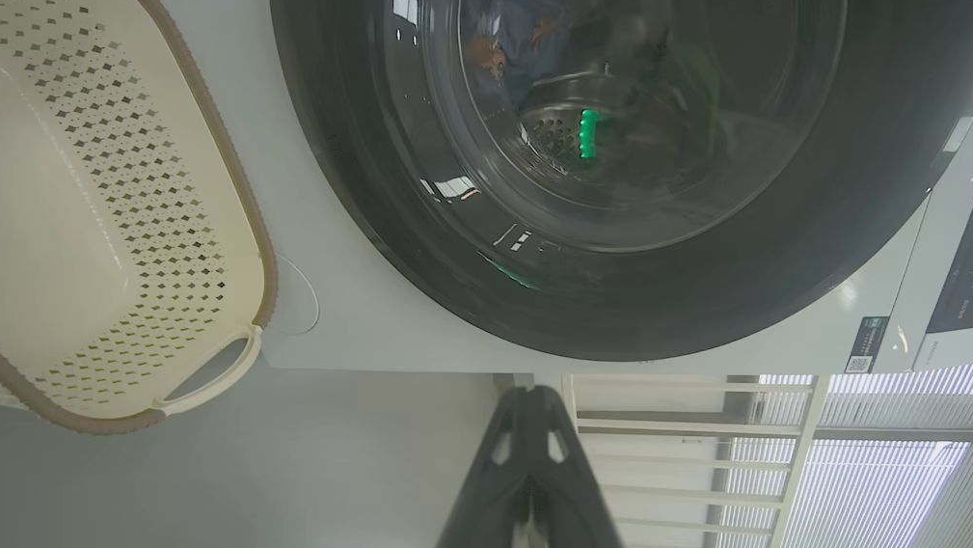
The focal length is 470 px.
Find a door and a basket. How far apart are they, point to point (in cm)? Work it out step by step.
Door: pixel (890, 173), depth ≈ 30.5 cm
Basket: pixel (100, 221), depth ≈ 40.6 cm
Gap across the image ≈ 62.6 cm
Depth gap = 40.6 − 30.5 = 10.1 cm
Total distance = √(gap across the image² + depth gap²) = √(62.6² + 10.1²) = 63.4 cm
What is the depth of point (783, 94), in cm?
33.8
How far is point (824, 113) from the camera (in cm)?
32.6
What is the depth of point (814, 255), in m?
0.342
